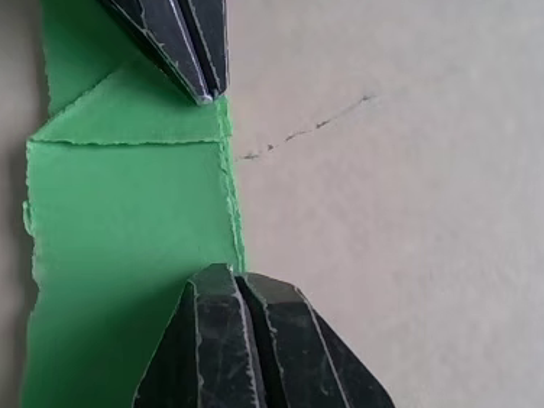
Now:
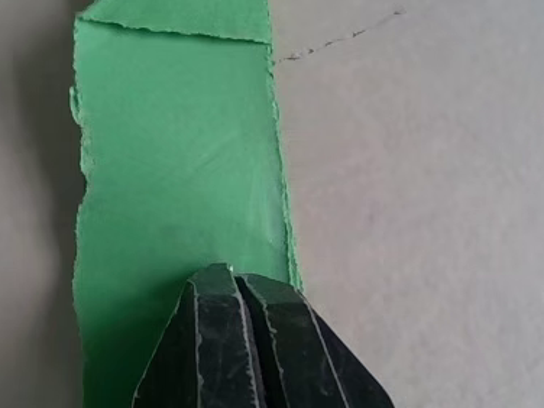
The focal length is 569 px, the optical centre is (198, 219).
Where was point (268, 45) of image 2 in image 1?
[220, 143]
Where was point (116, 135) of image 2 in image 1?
[64, 249]
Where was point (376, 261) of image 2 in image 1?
hidden
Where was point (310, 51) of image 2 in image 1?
[269, 147]
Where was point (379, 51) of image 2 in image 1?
[345, 141]
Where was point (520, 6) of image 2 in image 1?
[503, 81]
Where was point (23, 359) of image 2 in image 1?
out of view
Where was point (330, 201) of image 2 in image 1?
hidden
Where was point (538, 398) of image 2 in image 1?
out of view
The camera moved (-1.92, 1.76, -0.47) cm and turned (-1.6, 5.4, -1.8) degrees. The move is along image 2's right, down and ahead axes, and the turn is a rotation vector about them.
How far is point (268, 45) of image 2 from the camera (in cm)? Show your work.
Same point in image 1: (220, 143)
Lens distortion: small
Corrected for the turn = (220, 143) rotated by (1.6, -5.4, 1.8) degrees = (169, 127)
Disparity in x = 169 − 268 = -99 px
Pixels from centre = 169 − 198 = -29 px
Depth = (focal length × move right − pixels from centre × move ahead) ÷ disparity = (569 × (-1.92) − (-29) × (-0.47)) ÷ (-99) = (-1092.48 − 13.63) ÷ (-99) = -1106.11 ÷ (-99) = 11.2 cm
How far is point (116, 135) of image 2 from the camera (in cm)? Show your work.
Same point in image 1: (64, 249)
Lens distortion: small
Corrected for the turn = (64, 249) rotated by (1.6, -5.4, 1.8) degrees = (5, 228)
Disparity in x = 5 − 116 = -111 px
Pixels from centre = 5 − 198 = -193 px
Depth = (focal length × move right − pixels from centre × move ahead) ÷ disparity = (569 × (-1.92) − (-193) × (-0.47)) ÷ (-111) = (-1092.48 − 90.71) ÷ (-111) = -1183.19 ÷ (-111) = 10.7 cm
